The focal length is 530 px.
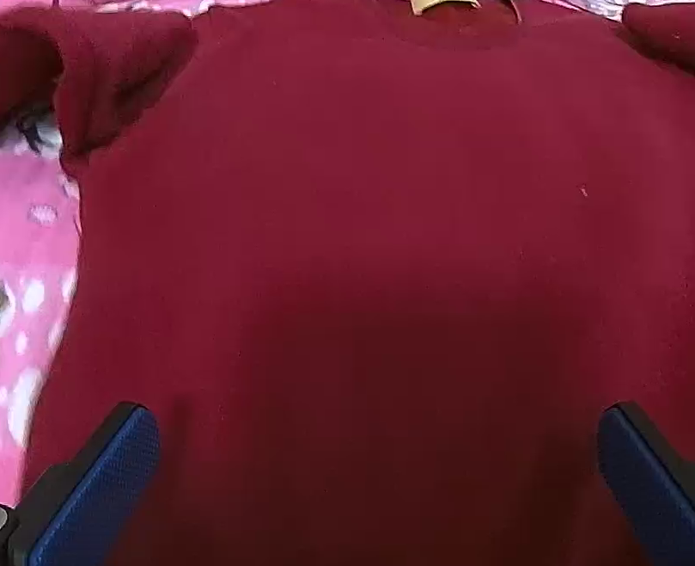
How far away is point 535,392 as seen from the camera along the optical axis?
12.7 centimetres

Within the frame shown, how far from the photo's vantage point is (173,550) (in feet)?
0.35

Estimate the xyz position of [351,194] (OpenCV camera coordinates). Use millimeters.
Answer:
(1, -31, 183)

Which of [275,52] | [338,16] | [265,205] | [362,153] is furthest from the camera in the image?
[338,16]

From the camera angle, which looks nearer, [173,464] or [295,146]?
[173,464]

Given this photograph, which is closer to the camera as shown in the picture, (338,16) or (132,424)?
(132,424)

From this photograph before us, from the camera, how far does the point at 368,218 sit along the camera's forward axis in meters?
0.17

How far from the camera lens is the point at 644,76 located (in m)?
0.25

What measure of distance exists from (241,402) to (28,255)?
4.25 inches

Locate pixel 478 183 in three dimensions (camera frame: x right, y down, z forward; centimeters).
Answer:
(4.7, -3.6, 18.4)

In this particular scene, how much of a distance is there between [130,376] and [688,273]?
6.83 inches

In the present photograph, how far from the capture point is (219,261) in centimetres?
16.2

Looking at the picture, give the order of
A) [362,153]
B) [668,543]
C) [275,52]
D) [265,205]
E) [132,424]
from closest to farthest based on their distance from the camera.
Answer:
[668,543] < [132,424] < [265,205] < [362,153] < [275,52]

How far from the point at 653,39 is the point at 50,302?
36.1 cm

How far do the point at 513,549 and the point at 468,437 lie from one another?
0.03 m

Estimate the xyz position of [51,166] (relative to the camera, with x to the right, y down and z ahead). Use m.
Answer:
(-0.135, -0.051, 0.209)

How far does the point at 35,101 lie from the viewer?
0.772ft

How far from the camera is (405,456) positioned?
0.12 meters

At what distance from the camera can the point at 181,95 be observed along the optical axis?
22.9 centimetres

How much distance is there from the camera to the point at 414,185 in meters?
0.19

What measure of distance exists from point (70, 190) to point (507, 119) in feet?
0.62

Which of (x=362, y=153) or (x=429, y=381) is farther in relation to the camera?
(x=362, y=153)

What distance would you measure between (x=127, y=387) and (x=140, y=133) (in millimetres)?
116
